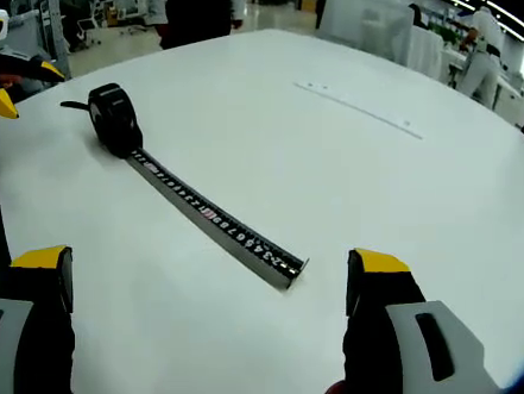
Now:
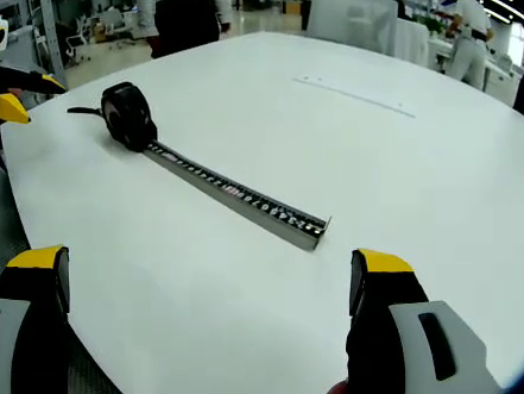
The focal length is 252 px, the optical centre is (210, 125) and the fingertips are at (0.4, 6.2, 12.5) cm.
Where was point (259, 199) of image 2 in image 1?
[236, 227]
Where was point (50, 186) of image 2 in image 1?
[33, 186]
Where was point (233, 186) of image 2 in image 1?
[211, 208]
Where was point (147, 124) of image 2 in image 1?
[133, 129]
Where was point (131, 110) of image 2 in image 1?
[114, 115]
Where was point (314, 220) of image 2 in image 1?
[292, 258]
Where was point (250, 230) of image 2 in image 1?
[222, 259]
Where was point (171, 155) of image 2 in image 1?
[153, 165]
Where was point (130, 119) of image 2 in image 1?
[113, 124]
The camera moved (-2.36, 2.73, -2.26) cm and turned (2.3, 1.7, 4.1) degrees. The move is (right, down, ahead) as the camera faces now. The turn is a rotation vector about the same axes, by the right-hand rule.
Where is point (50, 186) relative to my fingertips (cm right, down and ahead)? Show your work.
Match in image 1: (33, 186)
Lens distortion: too large to triangulate
Estimated depth ≈ 28.2 cm
Right of the camera ≈ -21.5 cm
Down from the camera ≈ 8.2 cm
From the fingertips = (right, down, depth) - fingertips = (-21.5, 8.2, 28.2) - (0.4, 6.2, 12.5) = (-21.9, 2.0, 15.7) cm
Is that point where the fingertips would close? no
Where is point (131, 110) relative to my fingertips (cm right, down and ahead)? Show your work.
Match in image 1: (114, 115)
Lens distortion: small
Without the rotation = (114, 115) rotated by (-2.3, -1.7, -4.1) degrees = (105, 132)
Disparity in x = 105 - 131 = -26 px
Pixels from centre = 105 - 210 = -105 px
Depth = (focal length × move right - pixels from centre × move ahead) / disparity = (252 × (-2.36) - (-105) × (-2.26)) / (-26) = (-594.72 - 237.3) / (-26) = -832.02 / (-26) = 32.0 cm
Right of the camera ≈ -10.5 cm
Down from the camera ≈ -2.0 cm
From the fingertips = (right, down, depth) - fingertips = (-10.5, -2.0, 32.0) - (0.4, 6.2, 12.5) = (-10.9, -8.2, 19.5) cm
Is that point where the fingertips would close? no
